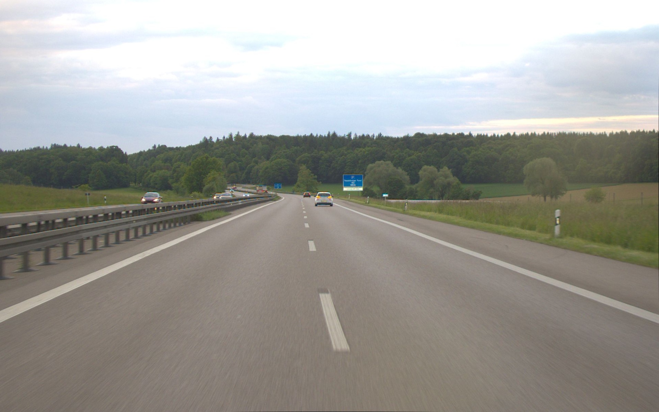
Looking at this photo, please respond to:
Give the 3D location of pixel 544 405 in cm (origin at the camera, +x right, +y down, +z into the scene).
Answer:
(152, 141, 823)

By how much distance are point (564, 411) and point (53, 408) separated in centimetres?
352

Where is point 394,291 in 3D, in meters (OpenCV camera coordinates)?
(0.99, 1.31, 17.28)

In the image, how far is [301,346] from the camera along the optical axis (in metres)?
11.4

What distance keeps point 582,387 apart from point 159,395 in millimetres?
3229

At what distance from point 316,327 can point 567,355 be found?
3.04 meters

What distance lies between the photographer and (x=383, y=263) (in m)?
23.7

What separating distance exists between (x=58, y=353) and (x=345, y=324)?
3.58 m

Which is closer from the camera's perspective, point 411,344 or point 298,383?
point 298,383

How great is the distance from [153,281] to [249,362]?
8.79 metres

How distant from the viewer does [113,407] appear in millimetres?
8028

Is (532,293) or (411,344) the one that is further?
(532,293)

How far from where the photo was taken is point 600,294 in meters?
17.5

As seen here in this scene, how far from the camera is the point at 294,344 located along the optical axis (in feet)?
37.3

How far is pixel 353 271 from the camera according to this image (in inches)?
840

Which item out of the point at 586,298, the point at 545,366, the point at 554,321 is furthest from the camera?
the point at 586,298

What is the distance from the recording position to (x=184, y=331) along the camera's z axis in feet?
40.3

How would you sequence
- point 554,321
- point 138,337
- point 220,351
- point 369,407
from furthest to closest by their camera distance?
point 554,321 > point 138,337 > point 220,351 > point 369,407

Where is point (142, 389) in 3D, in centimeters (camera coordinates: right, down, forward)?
(-137, 139, 874)

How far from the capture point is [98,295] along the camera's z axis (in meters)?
16.2

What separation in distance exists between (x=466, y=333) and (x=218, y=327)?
267 centimetres

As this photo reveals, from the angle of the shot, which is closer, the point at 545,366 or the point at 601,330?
the point at 545,366

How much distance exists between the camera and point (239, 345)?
11.2 metres
